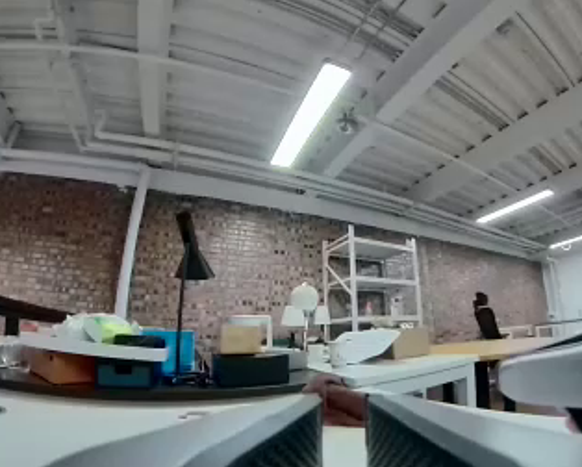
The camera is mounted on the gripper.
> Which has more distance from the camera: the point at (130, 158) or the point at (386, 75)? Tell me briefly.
The point at (130, 158), by depth.
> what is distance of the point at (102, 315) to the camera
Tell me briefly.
Roughly 2.4 feet from the viewpoint.
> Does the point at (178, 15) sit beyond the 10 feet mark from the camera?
No
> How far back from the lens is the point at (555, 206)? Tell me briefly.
Close to 12.3 feet.
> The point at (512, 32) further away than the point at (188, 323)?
No
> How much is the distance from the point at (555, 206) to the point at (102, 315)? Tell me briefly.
It's about 20.0 feet.
